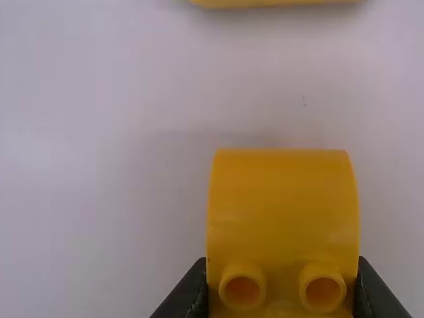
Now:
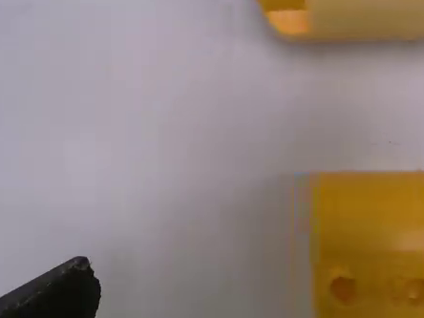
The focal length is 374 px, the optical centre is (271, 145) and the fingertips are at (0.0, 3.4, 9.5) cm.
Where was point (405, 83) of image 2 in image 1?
[317, 47]
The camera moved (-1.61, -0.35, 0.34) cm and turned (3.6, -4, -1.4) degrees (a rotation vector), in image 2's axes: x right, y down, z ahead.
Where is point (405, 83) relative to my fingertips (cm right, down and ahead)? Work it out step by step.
Same point in image 1: (317, 47)
Lens distortion: small
Without the rotation = (317, 47) rotated by (-3.6, 4, 1.4) degrees = (345, 72)
Parallax in x = 345 - 405 = -60 px
Pixels from centre = 345 - 271 = 74 px
Depth = (focal length · move right - pixels from centre · move ahead) / parallax = (374 · (-1.61) - 74 · 0.34) / (-60) = (-602.14 - 25.16) / (-60) = -627.3 / (-60) = 10.5 cm
Right of the camera = (x - centre x) · depth / focal length = (405 - 271) · 10.5 / 374 = 3.8 cm
Down from the camera = (y - centre y) · depth / focal length = (83 - 145) · 10.5 / 374 = -1.7 cm
From the fingertips = (right, down, depth) - fingertips = (3.8, -1.7, 10.5) - (0.0, 3.4, 9.5) = (3.8, -5.1, 1.0) cm
Between the fingers? no
